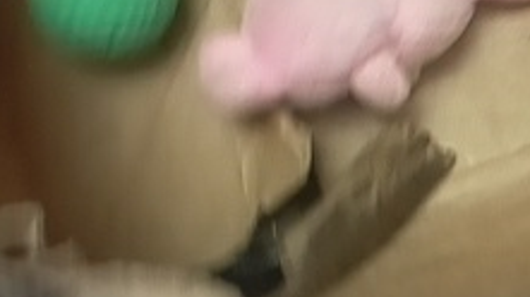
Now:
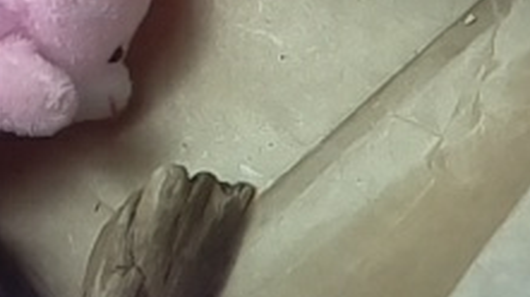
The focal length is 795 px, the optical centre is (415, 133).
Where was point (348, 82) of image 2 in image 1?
out of view
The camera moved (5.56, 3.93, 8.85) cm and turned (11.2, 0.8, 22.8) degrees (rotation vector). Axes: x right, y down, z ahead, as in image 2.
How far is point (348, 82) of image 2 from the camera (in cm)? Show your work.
In image 1: out of view, so can't triangulate
Estimated depth: about 16.1 cm
